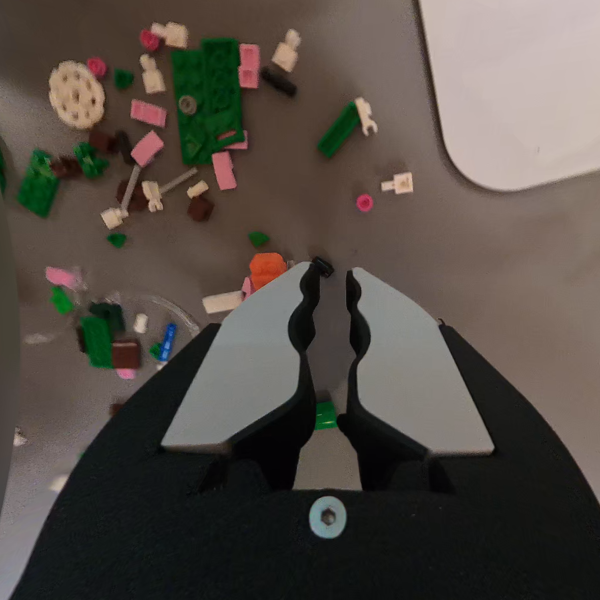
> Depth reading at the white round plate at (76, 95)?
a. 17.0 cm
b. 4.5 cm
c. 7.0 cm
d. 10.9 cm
a
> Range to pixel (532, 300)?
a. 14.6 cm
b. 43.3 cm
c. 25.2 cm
a
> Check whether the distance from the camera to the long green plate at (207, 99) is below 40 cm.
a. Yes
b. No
a
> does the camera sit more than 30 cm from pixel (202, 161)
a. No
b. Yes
a
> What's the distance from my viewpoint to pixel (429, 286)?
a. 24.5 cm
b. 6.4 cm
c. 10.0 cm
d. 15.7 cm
d
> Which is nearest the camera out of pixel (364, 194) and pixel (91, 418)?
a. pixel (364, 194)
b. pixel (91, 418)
a
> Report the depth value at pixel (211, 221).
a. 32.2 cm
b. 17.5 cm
b
